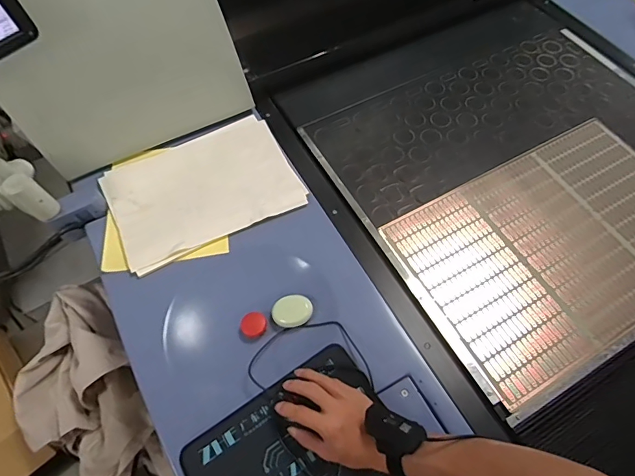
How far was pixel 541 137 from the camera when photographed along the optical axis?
81.6 cm

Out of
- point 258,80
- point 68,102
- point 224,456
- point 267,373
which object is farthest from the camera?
point 258,80

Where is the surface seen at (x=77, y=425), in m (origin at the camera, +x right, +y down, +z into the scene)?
(-0.406, 0.320, 0.786)

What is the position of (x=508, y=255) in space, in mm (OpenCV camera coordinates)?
(315, 28, 691)

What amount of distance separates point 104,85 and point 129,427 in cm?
60.3

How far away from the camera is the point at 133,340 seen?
0.67m

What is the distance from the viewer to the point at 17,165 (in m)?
0.75

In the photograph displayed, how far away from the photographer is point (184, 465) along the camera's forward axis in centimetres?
57.8

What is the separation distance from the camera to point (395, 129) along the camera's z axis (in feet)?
2.78

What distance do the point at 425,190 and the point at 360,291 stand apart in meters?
0.22

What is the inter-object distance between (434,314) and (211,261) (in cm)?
37.1

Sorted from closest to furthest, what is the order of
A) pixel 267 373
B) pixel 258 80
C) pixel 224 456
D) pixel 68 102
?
pixel 224 456 < pixel 267 373 < pixel 68 102 < pixel 258 80

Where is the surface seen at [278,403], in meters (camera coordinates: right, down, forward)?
(-0.049, 0.217, 0.578)

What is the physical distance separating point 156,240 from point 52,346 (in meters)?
0.31

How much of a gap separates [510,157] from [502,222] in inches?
6.19

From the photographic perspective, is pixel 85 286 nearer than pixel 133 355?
No

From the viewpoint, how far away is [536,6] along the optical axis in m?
1.04

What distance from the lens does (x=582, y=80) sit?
887 mm

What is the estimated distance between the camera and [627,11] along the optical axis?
98.1 cm

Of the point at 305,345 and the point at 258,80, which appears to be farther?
the point at 258,80

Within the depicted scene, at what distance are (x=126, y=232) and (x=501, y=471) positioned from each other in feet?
2.15

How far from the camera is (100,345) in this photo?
78.7 centimetres
